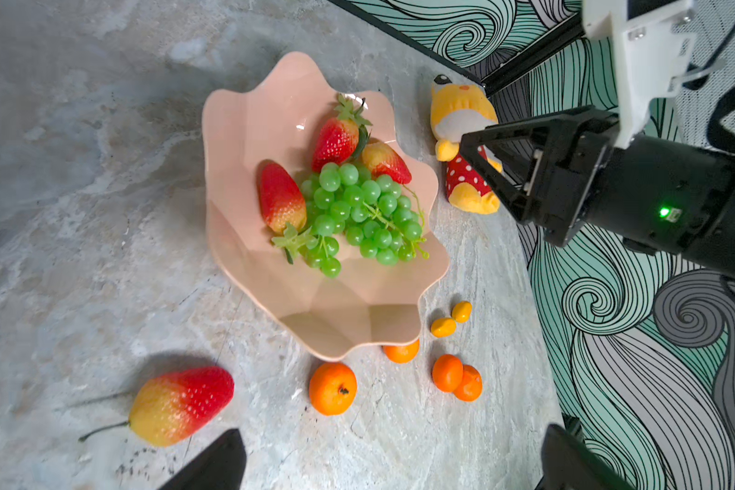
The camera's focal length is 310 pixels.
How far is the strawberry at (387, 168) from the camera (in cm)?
30.3
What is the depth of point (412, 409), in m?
0.36
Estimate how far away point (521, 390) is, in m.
0.54
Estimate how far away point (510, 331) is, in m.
0.55
